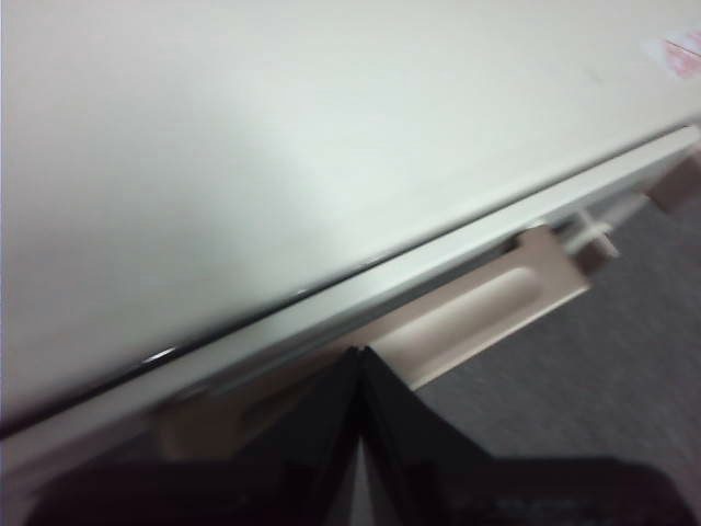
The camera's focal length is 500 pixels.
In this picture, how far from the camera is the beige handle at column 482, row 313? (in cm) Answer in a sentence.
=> The estimated depth of the beige handle at column 482, row 313 from the camera is 14.4 centimetres.
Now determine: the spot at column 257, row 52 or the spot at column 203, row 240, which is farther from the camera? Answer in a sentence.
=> Between the spot at column 257, row 52 and the spot at column 203, row 240, the more distant from the lens is the spot at column 257, row 52.
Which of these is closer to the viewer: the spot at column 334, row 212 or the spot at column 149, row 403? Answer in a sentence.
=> Of the two, the spot at column 334, row 212 and the spot at column 149, row 403, the one nearest the camera is the spot at column 149, row 403.
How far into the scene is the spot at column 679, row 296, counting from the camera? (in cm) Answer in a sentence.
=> In this image, the depth of the spot at column 679, row 296 is roughly 38.7 centimetres.
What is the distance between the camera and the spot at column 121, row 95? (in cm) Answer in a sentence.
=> The distance from the camera to the spot at column 121, row 95 is 15.4 centimetres.
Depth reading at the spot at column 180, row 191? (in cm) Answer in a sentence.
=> The depth of the spot at column 180, row 191 is 14.2 centimetres.
